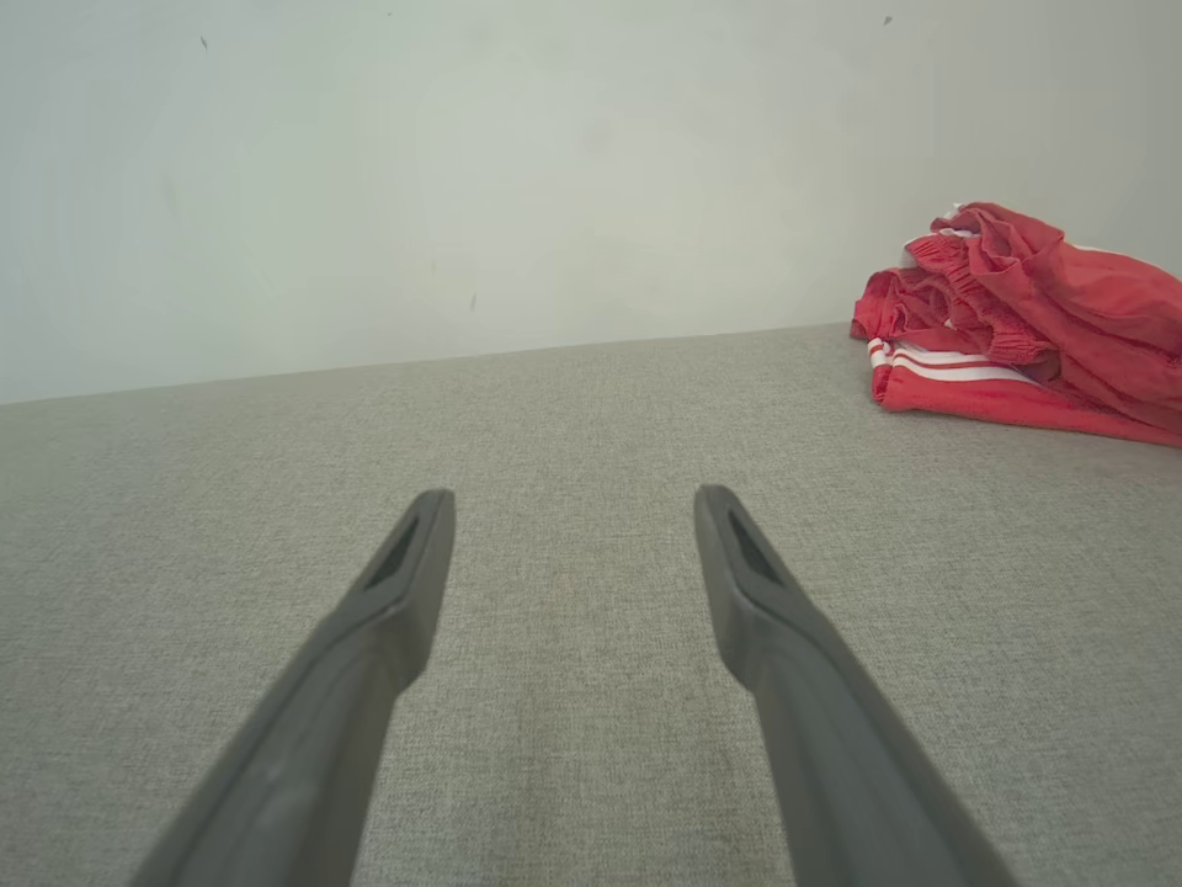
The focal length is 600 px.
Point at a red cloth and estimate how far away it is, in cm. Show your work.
Location: (1034, 330)
Opposite edges: (1081, 430), (1106, 253)
Span in pixels = sqrt((1106 - 1081)^2 + (430 - 253)^2) = 179 px
True span ≈ 8.5 cm
Distance from the camera = focal length * true span / span in pixels = 600 * 8.5 / 179 = 28.5 cm
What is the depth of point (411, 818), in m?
0.17
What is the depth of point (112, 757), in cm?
18.8
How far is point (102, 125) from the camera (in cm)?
53.1
